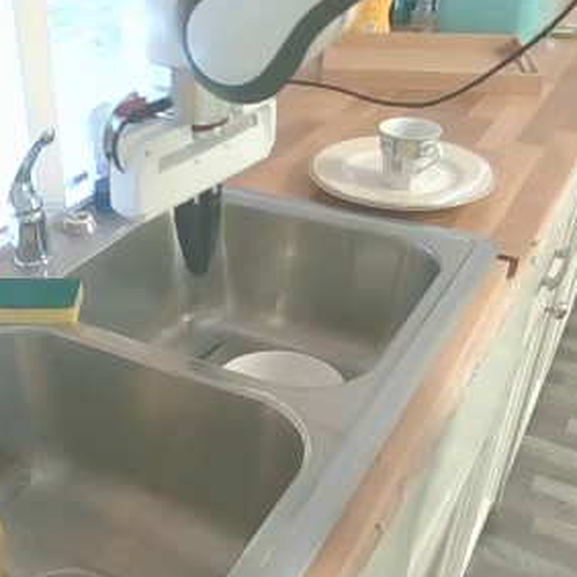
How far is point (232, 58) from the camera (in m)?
0.556
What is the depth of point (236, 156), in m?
0.779
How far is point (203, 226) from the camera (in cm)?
79.5
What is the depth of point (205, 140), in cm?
74.0
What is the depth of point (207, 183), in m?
0.762
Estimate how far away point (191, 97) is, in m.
0.687
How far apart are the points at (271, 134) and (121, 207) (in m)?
0.191
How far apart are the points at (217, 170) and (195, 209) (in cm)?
4.2
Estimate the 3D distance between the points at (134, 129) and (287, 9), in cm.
19.1
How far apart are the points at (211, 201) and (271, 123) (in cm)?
9.8
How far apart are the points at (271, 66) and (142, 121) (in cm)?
16.4
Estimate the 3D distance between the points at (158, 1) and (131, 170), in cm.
13.7
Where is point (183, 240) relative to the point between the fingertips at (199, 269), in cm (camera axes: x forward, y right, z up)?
-2.6, -1.7, 2.7
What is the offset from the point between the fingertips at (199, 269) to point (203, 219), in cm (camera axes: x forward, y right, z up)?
-4.4, 0.3, 4.5
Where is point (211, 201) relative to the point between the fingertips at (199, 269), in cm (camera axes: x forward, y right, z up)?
-4.5, 1.1, 6.2
